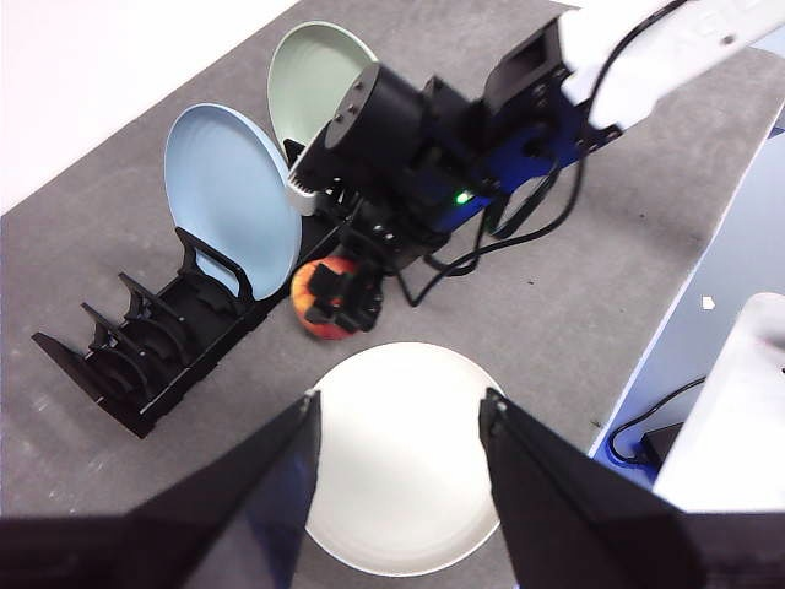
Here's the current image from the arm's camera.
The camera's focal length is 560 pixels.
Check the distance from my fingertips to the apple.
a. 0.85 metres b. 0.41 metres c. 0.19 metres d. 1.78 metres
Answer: b
